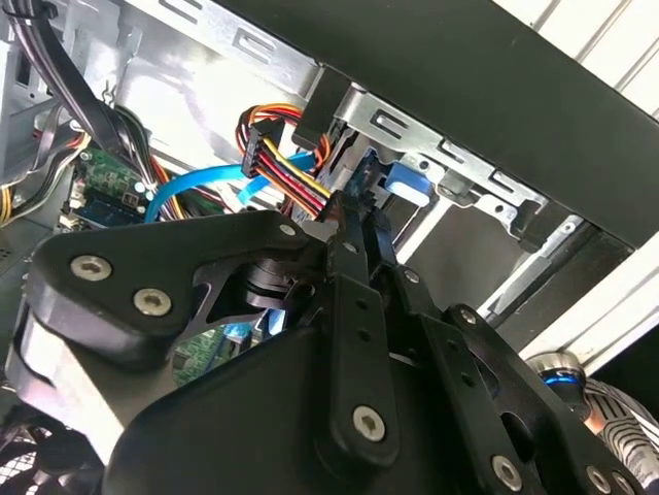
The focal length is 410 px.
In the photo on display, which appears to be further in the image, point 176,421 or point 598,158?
point 598,158

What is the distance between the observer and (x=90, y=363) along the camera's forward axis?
65mm

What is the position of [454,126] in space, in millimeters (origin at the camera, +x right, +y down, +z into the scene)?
(39, -36, 125)

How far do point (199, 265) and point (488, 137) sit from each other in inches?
3.74

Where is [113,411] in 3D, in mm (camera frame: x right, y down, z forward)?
(-32, 25, 61)

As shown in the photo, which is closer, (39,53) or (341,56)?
(341,56)

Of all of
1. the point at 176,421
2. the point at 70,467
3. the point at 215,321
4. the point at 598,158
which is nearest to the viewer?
the point at 176,421

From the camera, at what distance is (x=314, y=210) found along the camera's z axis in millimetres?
158

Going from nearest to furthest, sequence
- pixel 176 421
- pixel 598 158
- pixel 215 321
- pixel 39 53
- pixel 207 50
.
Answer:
pixel 176 421 < pixel 215 321 < pixel 598 158 < pixel 39 53 < pixel 207 50

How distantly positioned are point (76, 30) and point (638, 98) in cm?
36.6

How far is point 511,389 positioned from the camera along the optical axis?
10.1cm

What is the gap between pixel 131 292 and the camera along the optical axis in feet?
0.229

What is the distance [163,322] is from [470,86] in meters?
0.104

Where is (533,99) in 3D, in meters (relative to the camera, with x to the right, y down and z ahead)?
(0.061, -0.043, 0.120)

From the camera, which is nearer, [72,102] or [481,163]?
[481,163]

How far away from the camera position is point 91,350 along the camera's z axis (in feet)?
0.218

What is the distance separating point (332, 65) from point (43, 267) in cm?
8.9

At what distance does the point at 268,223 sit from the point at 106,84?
0.180m

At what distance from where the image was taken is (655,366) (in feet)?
1.922

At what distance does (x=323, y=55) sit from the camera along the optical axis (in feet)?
0.377

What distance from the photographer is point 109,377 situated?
6.5cm

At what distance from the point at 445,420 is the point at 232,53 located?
4.36 inches

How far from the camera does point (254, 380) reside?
2.73 inches
